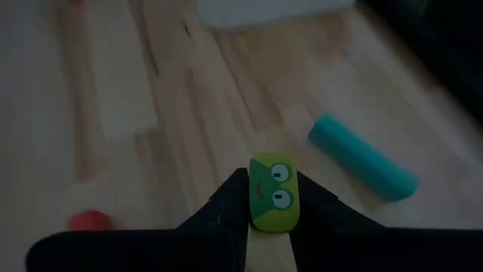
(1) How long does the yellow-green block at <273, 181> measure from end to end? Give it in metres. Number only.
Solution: 0.026
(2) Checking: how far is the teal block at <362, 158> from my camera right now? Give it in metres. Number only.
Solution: 0.164
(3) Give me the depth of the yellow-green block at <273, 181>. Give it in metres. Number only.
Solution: 0.078
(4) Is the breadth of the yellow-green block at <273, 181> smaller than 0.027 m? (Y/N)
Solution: Y
